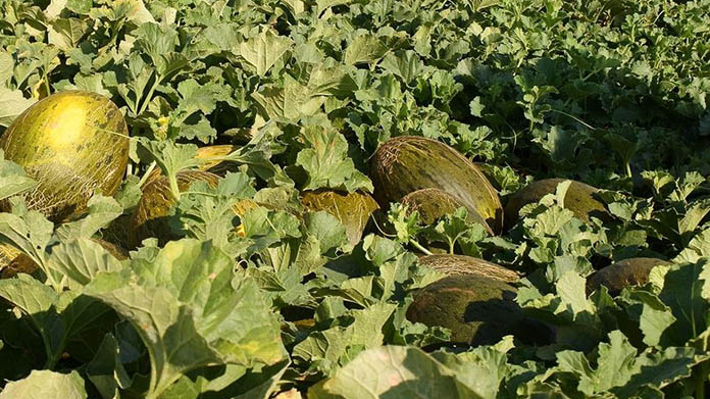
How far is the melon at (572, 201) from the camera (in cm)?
347.5
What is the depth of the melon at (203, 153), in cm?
365.0
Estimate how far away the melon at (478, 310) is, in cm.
228.1
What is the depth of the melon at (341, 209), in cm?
338.9
